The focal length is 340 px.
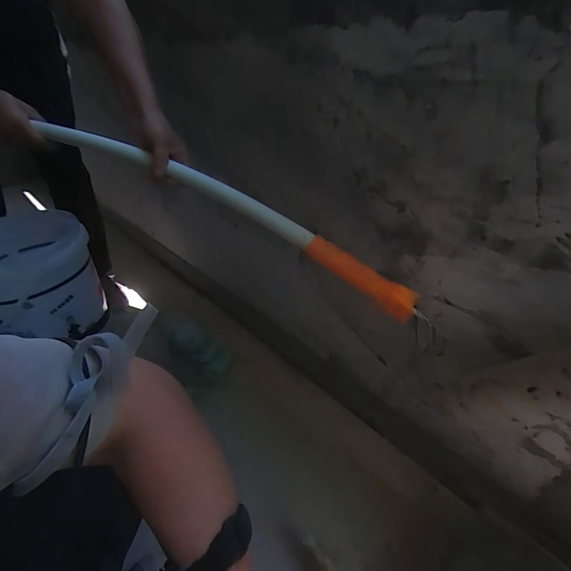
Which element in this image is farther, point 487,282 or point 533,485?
point 533,485

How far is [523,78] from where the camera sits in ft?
1.002

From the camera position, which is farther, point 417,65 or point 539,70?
point 417,65

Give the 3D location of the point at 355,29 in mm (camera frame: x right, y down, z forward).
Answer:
(82, -299, 399)

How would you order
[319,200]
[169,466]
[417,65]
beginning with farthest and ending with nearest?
[319,200] > [417,65] > [169,466]

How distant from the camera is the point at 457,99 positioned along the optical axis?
1.150 ft

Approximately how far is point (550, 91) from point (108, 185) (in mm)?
1066

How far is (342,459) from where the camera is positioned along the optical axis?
0.686 m

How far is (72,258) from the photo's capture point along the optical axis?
30.96 inches

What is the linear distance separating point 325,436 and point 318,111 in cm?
61.7

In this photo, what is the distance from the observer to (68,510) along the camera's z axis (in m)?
0.392

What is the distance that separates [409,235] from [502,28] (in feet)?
0.741

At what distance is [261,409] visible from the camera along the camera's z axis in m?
0.778

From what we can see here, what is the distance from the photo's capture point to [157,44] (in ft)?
2.163

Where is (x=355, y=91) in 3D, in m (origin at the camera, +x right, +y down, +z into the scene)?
(0.088, -0.244, 0.429)

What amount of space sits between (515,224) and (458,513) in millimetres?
477

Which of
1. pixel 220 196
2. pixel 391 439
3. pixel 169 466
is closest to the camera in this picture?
pixel 169 466

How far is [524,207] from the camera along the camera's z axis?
0.348m

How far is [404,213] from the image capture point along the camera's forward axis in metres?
0.451

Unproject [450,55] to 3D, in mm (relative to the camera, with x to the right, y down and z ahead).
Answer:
(165, -230, 342)

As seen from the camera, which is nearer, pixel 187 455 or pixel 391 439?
pixel 187 455

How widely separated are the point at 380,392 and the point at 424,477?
167 mm

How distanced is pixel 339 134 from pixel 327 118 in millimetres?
27
